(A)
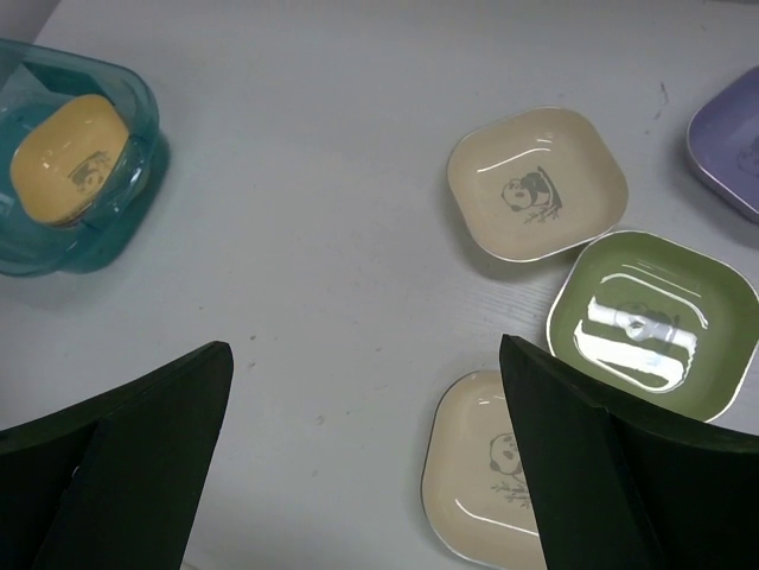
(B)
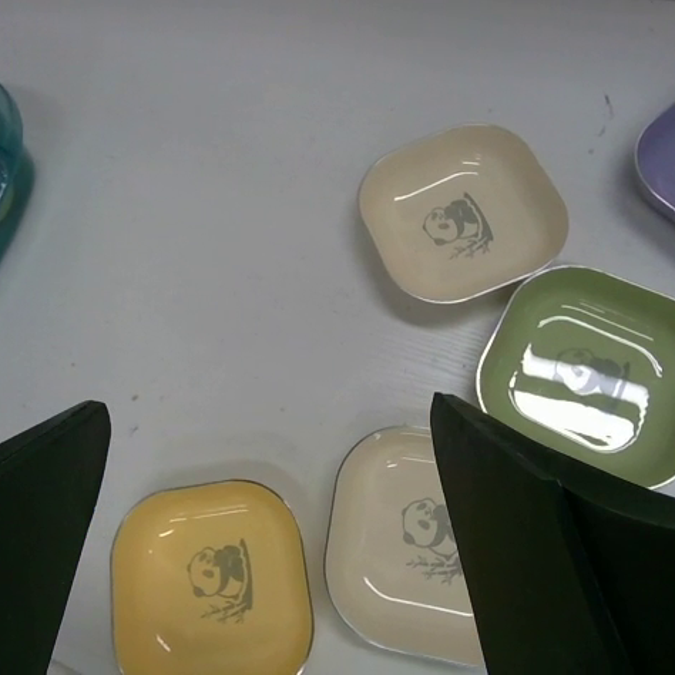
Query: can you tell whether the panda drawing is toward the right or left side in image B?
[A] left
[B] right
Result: A
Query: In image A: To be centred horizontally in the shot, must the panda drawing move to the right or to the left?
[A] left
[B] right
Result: A
